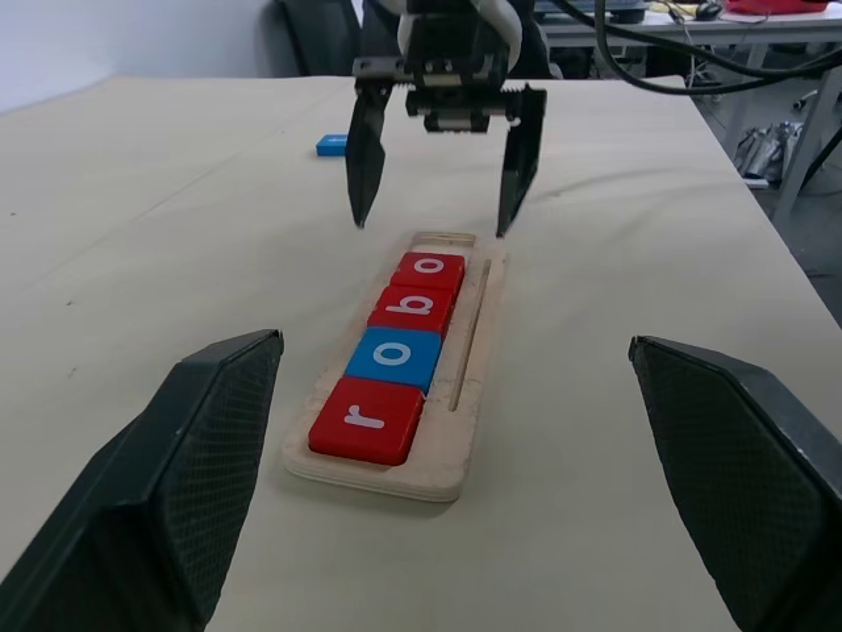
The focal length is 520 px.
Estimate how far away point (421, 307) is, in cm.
21.4
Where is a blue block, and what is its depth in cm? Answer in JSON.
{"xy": [399, 356], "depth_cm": 18.7}
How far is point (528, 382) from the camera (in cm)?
19.5
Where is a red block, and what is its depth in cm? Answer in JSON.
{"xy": [366, 421], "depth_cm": 16.1}
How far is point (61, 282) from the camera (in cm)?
27.5
